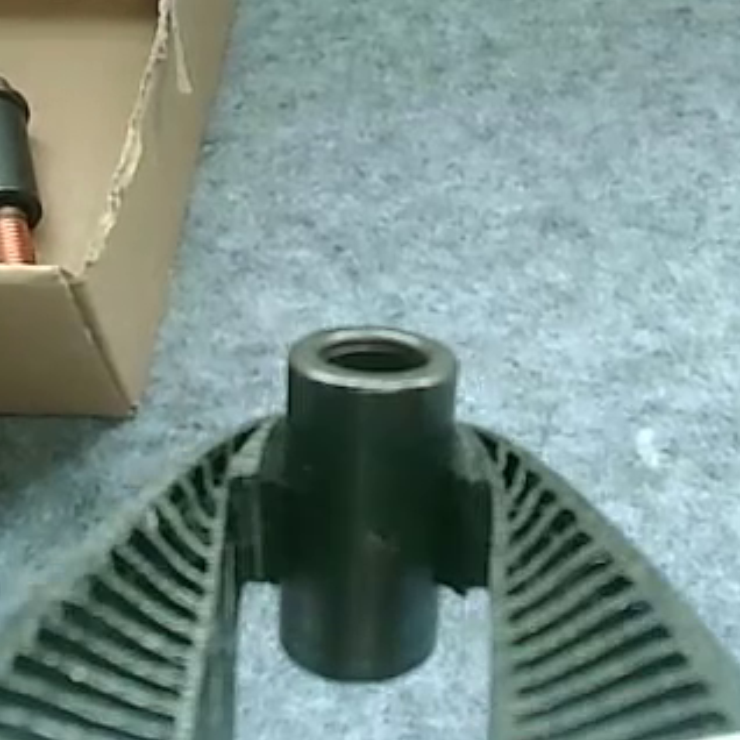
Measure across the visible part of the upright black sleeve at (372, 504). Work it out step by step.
Physical span ~ 2.4 cm
Edge pixels: (257, 500), (485, 508)
Apparent span = sqrt((485 - 257)**2 + (508 - 500)**2) = 228 px
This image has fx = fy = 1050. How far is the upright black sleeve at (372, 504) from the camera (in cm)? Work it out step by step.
Depth = focal length * physical span / apparent span = 1050 * 2.4 / 228 = 11.1 cm
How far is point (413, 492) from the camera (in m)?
0.11
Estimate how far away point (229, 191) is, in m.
0.27
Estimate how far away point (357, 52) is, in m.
0.30
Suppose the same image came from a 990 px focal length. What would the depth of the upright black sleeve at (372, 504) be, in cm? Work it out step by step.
Depth = focal length * physical span / apparent span = 990 * 2.4 / 228 = 10.4 cm
